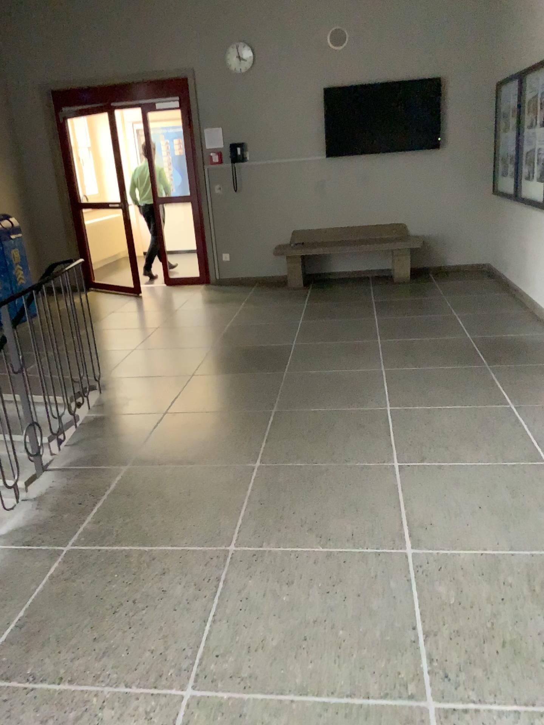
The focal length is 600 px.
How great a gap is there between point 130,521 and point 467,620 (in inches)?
56.1

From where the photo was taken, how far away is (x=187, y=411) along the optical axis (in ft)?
12.3

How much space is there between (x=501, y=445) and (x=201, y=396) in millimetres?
1877

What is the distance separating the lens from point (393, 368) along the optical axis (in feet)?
13.8

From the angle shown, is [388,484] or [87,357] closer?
[388,484]

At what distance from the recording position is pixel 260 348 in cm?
481

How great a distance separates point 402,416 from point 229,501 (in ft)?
4.00

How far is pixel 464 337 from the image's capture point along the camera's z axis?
15.6ft

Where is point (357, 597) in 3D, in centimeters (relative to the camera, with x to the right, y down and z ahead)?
(29, 83, 206)

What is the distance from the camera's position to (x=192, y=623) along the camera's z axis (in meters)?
2.00

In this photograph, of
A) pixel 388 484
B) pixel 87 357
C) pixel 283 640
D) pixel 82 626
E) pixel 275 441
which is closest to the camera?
pixel 283 640

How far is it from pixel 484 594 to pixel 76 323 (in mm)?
2872

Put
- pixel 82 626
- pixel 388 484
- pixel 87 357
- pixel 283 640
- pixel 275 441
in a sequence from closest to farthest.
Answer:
pixel 283 640 → pixel 82 626 → pixel 388 484 → pixel 275 441 → pixel 87 357

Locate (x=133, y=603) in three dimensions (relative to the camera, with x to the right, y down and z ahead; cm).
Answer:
(-49, 88, 212)

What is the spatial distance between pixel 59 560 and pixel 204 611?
27.4 inches

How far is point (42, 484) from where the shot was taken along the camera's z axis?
2.99 metres

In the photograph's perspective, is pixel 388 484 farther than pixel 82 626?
Yes

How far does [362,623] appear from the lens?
194cm

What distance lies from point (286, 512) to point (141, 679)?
0.96m

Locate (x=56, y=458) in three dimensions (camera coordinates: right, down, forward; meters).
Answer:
(-1.17, 0.57, 3.28)

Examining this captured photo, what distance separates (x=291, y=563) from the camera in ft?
7.41

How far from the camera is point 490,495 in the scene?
102 inches

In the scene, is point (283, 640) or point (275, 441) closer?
point (283, 640)
